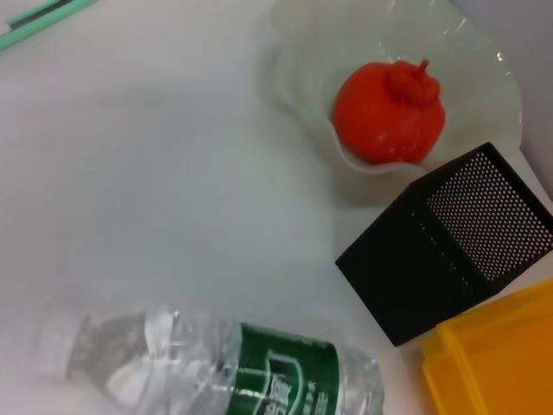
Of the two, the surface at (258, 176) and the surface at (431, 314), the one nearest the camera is the surface at (431, 314).
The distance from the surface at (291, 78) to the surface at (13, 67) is 19.9 centimetres.
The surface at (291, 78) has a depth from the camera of 41.0 centimetres.
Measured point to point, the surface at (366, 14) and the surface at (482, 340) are 29.0 centimetres apart.
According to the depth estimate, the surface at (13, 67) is 36.9 centimetres from the camera.
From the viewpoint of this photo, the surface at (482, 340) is 32.7 centimetres away.
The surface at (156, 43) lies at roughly 41.8 centimetres from the camera.
